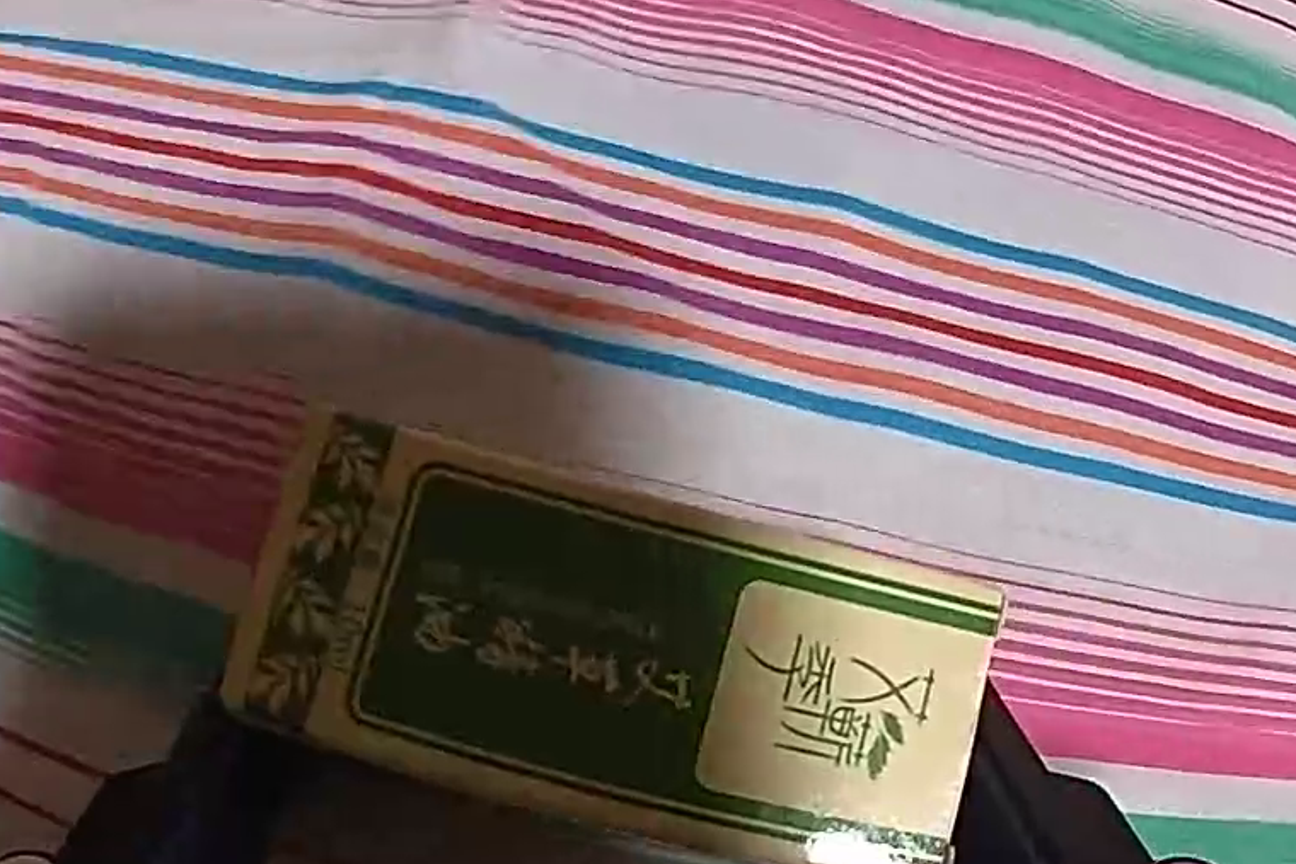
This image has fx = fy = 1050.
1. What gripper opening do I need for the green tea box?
3.0 centimetres.
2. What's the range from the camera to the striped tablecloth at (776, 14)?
16.9 centimetres.
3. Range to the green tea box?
9.0 centimetres.
